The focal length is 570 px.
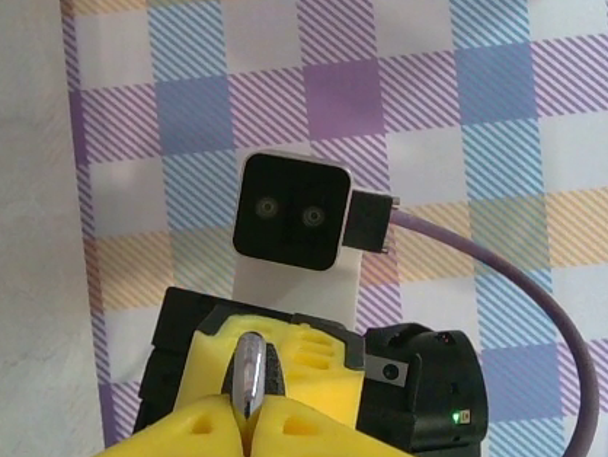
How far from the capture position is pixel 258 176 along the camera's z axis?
0.718 feet

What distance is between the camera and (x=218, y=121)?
66.7cm

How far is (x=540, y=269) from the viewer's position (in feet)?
2.288

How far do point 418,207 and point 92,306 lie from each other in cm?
40.3

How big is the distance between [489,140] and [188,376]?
60.3 centimetres

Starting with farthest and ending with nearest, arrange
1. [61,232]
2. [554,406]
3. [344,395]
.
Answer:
[554,406], [61,232], [344,395]

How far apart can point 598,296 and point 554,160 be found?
0.166 metres

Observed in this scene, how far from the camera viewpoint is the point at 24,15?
464mm

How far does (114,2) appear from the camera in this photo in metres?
0.652

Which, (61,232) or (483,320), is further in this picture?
(483,320)

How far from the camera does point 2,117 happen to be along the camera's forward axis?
408mm

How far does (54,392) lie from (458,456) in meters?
0.332

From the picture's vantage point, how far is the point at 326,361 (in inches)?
6.47

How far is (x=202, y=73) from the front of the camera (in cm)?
66.3

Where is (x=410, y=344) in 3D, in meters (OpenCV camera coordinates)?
(0.053, 0.058, 0.295)

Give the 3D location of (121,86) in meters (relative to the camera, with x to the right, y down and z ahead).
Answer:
(-0.217, -0.169, 0.657)

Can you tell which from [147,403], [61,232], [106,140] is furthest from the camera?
[106,140]

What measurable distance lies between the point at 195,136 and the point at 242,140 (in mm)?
55

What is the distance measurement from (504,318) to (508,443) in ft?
0.491

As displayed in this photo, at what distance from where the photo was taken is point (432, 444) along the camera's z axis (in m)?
0.283

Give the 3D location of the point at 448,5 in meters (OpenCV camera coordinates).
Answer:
(0.167, -0.260, 0.677)

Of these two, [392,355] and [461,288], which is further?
[461,288]
